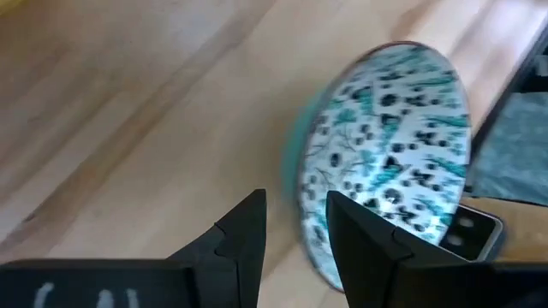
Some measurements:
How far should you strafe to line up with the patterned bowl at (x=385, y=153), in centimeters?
Roughly 7 cm to the right.
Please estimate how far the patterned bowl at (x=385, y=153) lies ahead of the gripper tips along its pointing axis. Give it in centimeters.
9 cm ahead.
